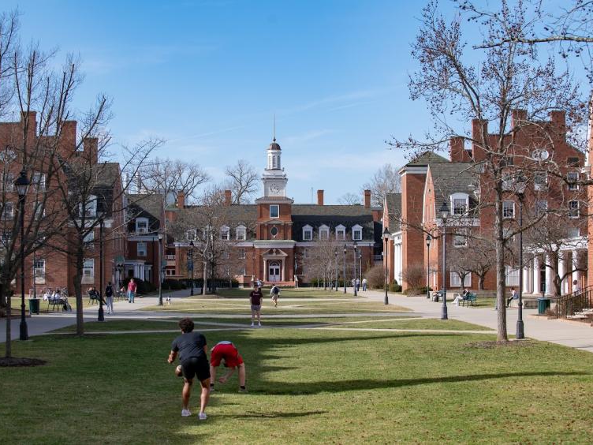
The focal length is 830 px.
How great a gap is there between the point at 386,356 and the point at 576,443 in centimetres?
1099

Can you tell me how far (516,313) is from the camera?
41106mm

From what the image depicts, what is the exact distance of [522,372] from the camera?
17.7m

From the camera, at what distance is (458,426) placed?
12.0 meters

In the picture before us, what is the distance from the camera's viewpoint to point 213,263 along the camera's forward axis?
6706 centimetres

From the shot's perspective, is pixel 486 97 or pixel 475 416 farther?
pixel 486 97

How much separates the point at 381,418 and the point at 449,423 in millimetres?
1097

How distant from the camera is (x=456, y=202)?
225 ft

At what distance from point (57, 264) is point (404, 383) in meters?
51.5

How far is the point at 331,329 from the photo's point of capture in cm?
3167

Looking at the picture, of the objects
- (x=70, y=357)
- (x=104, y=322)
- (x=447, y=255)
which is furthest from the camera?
(x=447, y=255)

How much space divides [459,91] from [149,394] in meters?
13.1

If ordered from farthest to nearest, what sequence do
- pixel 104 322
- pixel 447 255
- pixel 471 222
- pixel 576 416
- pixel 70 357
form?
pixel 447 255 > pixel 104 322 > pixel 471 222 > pixel 70 357 > pixel 576 416

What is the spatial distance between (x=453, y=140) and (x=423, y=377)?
27.6 ft

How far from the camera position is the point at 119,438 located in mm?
11298

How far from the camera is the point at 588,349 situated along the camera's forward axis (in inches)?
862

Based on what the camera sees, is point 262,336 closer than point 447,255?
Yes

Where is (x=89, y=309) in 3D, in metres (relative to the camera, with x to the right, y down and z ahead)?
(-12.12, 5.10, 48.26)

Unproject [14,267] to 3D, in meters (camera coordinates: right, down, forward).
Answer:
(-10.19, 1.61, 29.75)

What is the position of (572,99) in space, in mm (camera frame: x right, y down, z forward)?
(7268, -3245, 21789)

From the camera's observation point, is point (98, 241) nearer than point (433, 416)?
No

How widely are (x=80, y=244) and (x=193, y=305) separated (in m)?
26.2

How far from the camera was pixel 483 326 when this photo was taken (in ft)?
105
